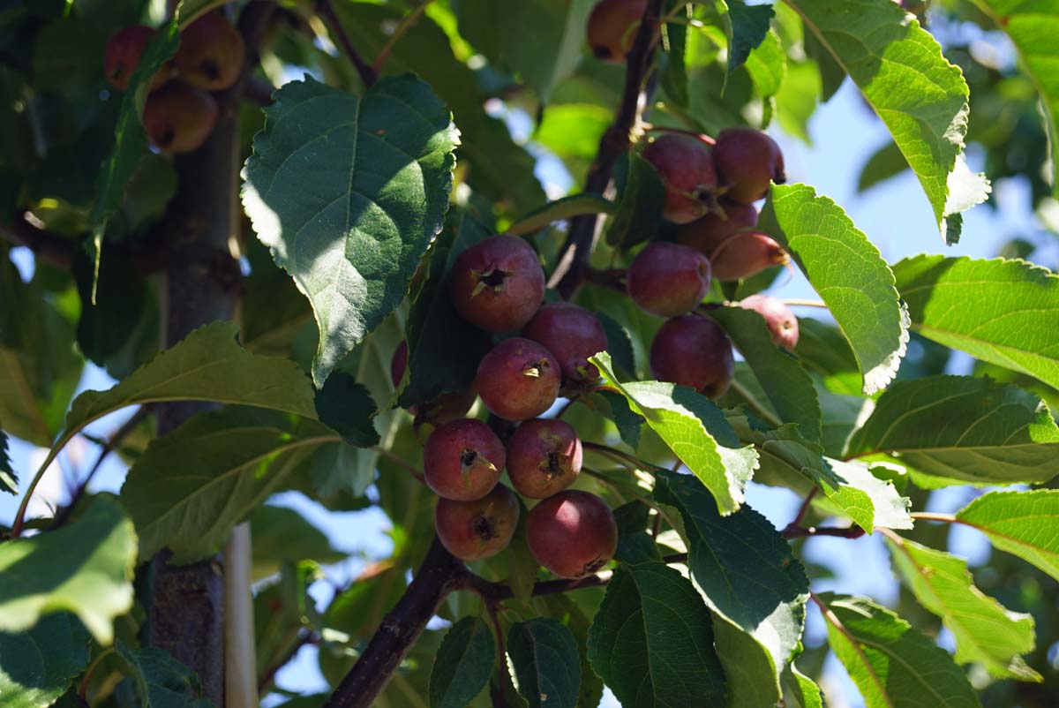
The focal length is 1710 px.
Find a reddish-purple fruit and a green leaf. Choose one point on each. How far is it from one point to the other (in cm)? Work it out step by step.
Reddish-purple fruit: at (498, 284), depth ≈ 48.4 cm
Green leaf: at (350, 197), depth ≈ 45.6 cm
Difference across the image ≈ 4.5 cm
Depth difference = 48.4 - 45.6 = 2.8 cm
Total distance = √(difference across the image² + depth difference²) = √(4.5² + 2.8²) = 5.3 cm
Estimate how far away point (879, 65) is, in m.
0.51
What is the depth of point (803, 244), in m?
0.49
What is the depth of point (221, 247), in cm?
64.1
